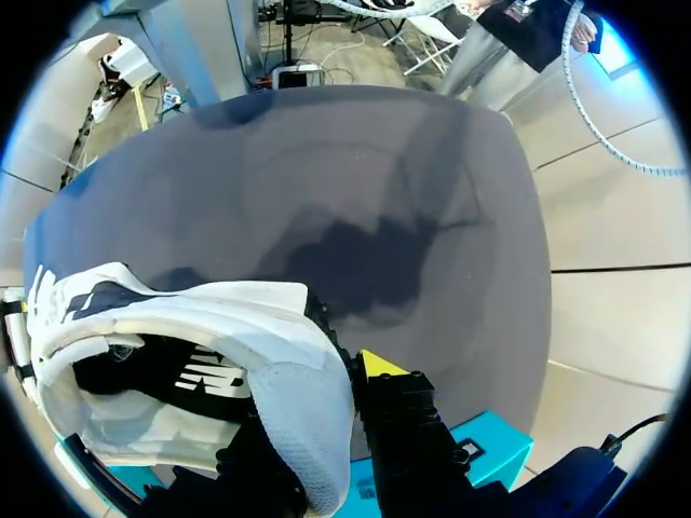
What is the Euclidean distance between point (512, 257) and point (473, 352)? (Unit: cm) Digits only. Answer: 19.0
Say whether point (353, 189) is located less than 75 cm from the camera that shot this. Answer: Yes.
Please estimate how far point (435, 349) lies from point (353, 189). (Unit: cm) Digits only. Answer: 26.4
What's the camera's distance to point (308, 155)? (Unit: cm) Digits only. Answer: 29.5
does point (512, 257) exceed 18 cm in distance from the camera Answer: Yes.
